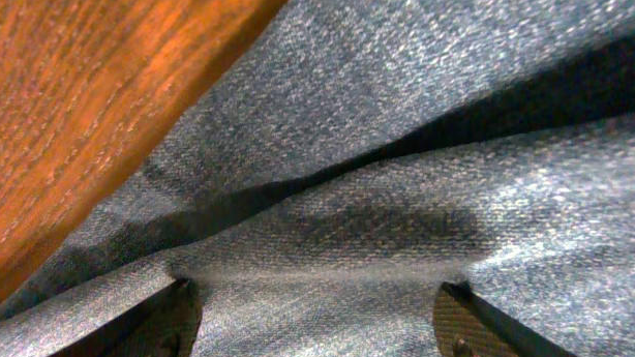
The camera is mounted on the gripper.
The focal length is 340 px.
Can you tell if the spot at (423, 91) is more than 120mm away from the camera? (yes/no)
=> no
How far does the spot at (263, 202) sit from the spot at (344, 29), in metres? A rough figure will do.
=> 0.05m
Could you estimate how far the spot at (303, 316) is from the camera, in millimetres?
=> 103mm
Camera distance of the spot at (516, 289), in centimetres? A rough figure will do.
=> 9cm
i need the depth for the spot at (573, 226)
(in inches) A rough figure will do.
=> 3in
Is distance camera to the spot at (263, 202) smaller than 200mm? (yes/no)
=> yes
